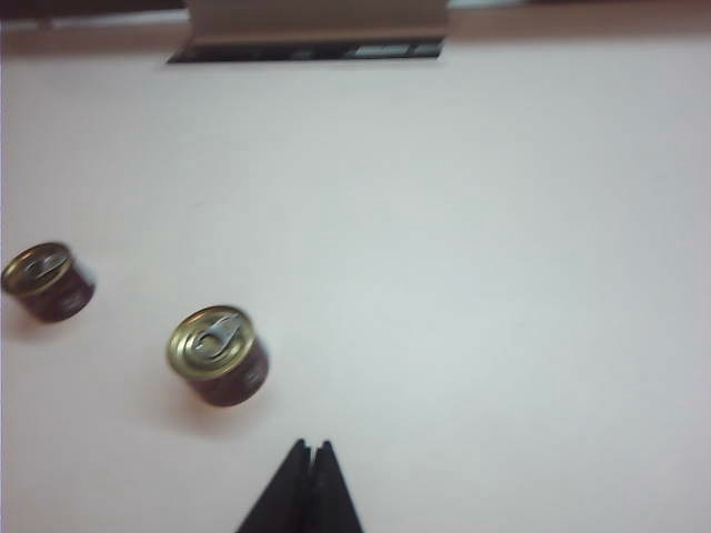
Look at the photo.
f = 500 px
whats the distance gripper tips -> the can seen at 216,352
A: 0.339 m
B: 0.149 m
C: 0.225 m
C

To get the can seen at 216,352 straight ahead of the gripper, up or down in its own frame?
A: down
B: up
A

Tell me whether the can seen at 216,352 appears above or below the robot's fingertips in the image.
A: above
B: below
A

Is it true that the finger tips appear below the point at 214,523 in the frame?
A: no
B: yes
A

